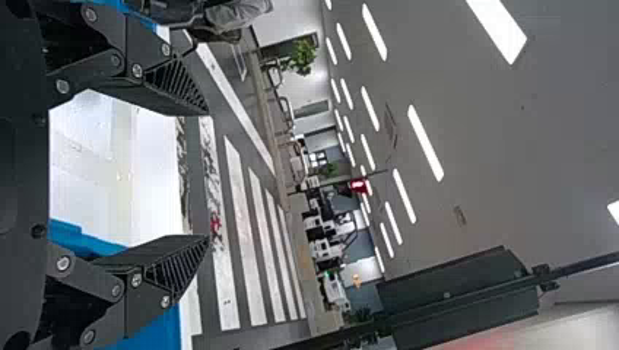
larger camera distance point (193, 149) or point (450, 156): Point (450, 156)
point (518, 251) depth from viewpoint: 3.08 meters
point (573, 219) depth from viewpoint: 2.30 meters
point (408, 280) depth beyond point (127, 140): 1.08 meters
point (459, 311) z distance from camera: 1.49 meters
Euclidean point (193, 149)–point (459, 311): 2.39 meters
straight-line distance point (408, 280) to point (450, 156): 2.89 meters
